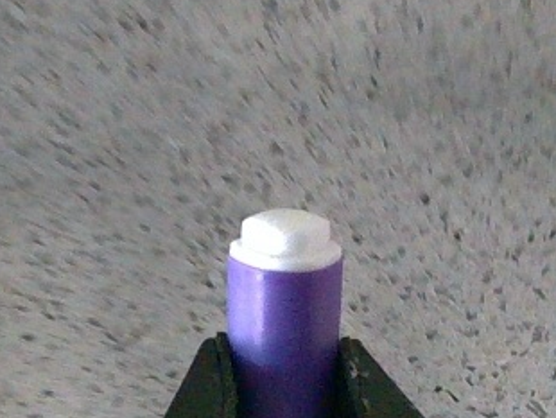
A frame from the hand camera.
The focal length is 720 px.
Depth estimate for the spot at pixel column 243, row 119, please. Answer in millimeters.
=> roughly 160 mm
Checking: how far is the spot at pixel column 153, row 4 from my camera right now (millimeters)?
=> roughly 161 mm
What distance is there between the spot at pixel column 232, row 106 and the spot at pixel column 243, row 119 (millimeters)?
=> roughly 4 mm
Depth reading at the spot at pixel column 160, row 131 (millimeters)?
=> roughly 162 mm
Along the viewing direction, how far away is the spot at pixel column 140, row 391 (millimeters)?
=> roughly 163 mm
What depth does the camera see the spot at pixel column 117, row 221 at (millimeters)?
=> roughly 163 mm
